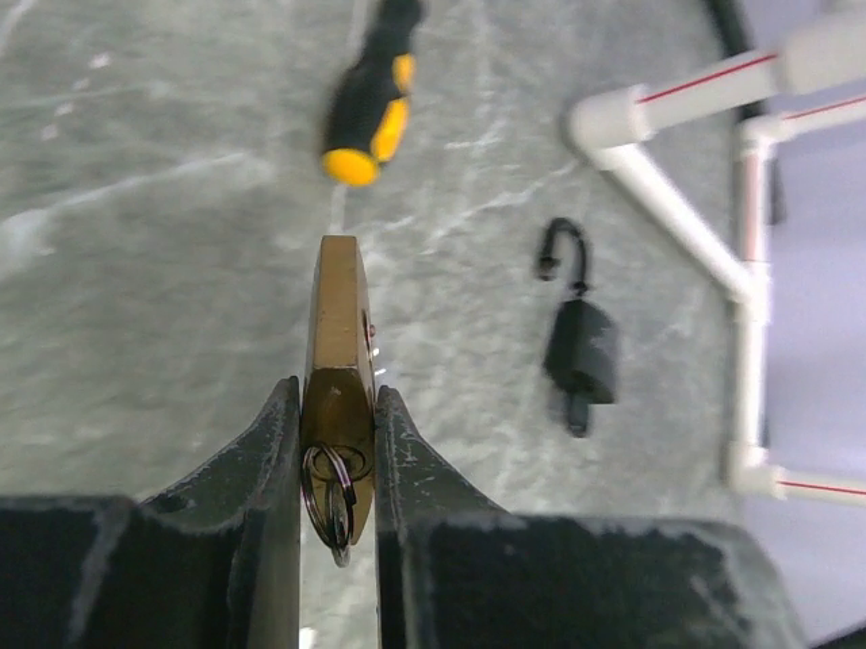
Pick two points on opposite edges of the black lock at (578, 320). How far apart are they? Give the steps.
Actual size ~ 13.4 cm
Edge pixels: (574, 225), (584, 436)
Size in pixels = sqrt((584 - 574)**2 + (436 - 225)**2) = 211 px
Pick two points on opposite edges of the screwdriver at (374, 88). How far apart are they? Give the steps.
Actual size ~ 2.7 cm
Edge pixels: (342, 79), (407, 99)
Size in pixels = sqrt((407 - 342)**2 + (99 - 79)**2) = 68 px
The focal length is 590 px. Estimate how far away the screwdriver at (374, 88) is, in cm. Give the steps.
Depth = focal length * actual size / size in pixels = 590 * 2.7 / 68 = 23.4 cm
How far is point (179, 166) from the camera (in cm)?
19.8
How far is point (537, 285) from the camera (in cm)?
35.2
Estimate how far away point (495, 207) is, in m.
0.33
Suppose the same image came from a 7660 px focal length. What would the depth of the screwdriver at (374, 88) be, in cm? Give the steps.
Depth = focal length * actual size / size in pixels = 7660 * 2.7 / 68 = 304.1 cm
